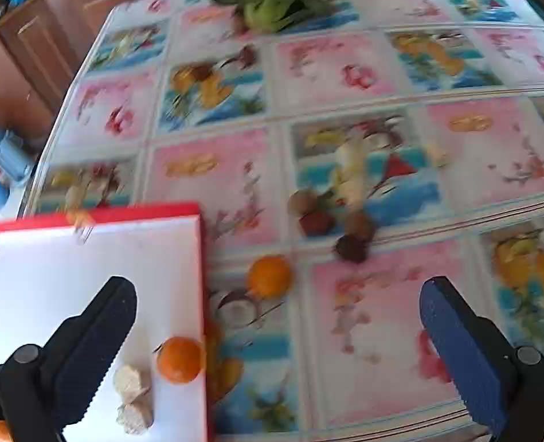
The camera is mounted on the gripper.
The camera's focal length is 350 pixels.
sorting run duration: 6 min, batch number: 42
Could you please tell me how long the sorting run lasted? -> The sorting run lasted 6 minutes.
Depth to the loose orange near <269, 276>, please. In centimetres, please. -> 24.8 centimeters.
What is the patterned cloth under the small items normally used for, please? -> Covering and protecting a table.
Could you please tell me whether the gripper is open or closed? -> It is open.
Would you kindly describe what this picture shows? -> A gripper with two dark fingers is above a colourful patterned tablecloth holding small round orange, brown and pale items, with a red-rimmed white tray at the left containing a few more.
